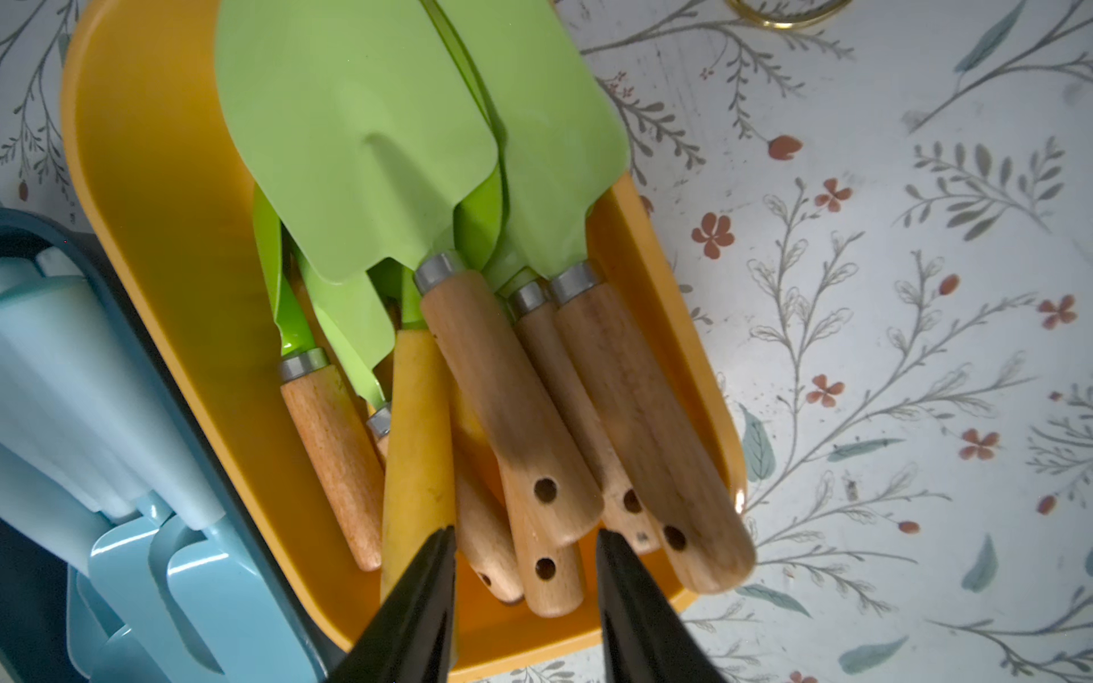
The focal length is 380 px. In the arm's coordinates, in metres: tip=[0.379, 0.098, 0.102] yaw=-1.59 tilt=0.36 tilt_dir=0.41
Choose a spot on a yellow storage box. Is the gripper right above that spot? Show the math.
Yellow storage box: pixel (165, 248)
Spot straight below the gripper: (539, 521)
Gap right in the picture ≈ -0.145 m
Gap up in the picture ≈ 0.073 m
Picture right, in the arm's axes = (cos(yaw), sin(yaw)) = (cos(-1.59), sin(-1.59)) = (-0.019, -1.000)
Picture up, in the arm's axes = (-sin(yaw), cos(yaw)) = (1.000, -0.019)
Move = gap right · picture right + gap up · picture up = -0.145 · (-0.019, -1.000) + 0.073 · (1.000, -0.019) = (0.076, 0.144) m
New position = tip + move = (0.379, 0.098) + (0.076, 0.144) = (0.455, 0.242) m
Distance to move = √(0.076² + 0.144²) = 0.163 m
Lined up (within 0.02 m)? 0.163 ≥ 0.02, so no
